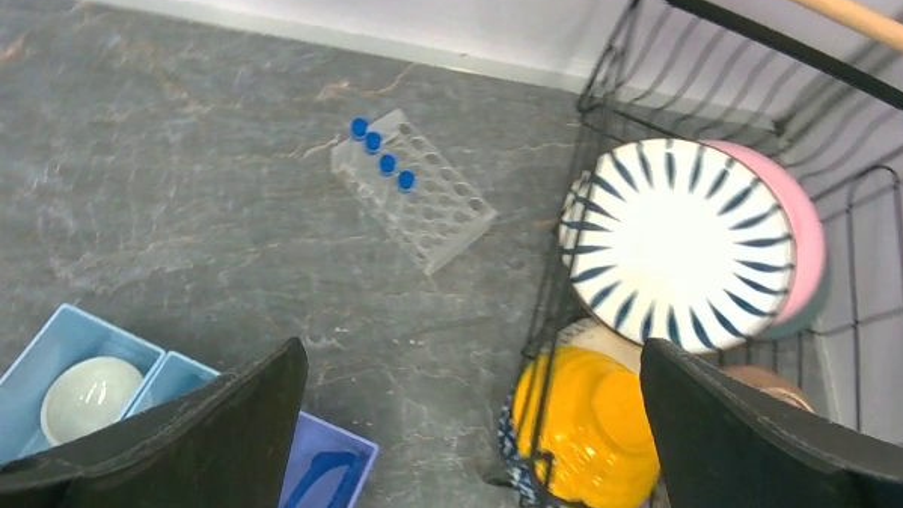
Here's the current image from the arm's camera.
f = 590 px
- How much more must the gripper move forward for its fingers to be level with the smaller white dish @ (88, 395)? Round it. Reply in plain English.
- Roughly 11 cm ahead of the tips.
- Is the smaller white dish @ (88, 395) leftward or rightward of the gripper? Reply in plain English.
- Easy: left.
